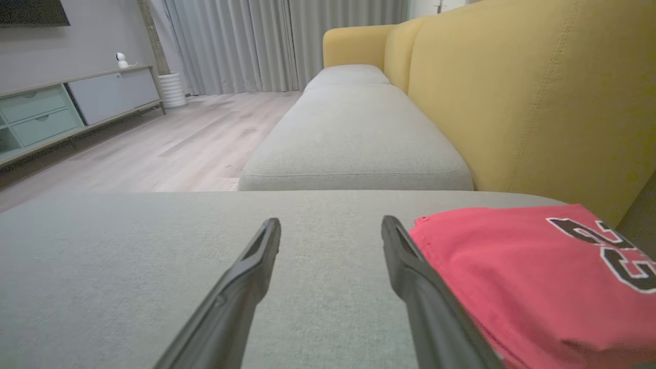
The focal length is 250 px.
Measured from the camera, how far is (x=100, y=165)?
162.4 cm

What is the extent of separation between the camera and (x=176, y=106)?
3049 mm

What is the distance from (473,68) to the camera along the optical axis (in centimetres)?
62.3

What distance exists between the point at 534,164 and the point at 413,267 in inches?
21.63

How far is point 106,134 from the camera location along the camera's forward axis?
227.3 centimetres

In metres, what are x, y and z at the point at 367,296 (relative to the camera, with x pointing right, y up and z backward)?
(0.036, -0.085, -0.232)

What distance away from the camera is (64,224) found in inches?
14.66

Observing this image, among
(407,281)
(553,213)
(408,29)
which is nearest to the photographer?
(407,281)

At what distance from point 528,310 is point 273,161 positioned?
54.2cm

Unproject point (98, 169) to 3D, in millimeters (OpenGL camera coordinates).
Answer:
(-1470, 223, -1566)

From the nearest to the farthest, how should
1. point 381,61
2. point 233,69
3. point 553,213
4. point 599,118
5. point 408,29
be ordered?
point 553,213
point 599,118
point 408,29
point 381,61
point 233,69

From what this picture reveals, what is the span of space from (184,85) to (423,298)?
4501mm

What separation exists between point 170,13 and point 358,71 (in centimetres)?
293.7

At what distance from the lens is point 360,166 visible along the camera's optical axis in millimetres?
563

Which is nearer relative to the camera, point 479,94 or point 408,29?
point 479,94

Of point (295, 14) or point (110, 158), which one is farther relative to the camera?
point (295, 14)

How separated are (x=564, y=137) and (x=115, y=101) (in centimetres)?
295.3

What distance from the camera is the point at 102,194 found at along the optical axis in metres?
0.47

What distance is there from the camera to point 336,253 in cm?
28.1

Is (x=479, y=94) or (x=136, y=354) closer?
(x=136, y=354)

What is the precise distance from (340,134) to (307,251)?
1.503ft

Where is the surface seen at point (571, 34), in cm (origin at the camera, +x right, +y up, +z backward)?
(38.0, 26.6, -37.0)

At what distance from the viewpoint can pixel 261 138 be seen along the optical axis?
1876 millimetres
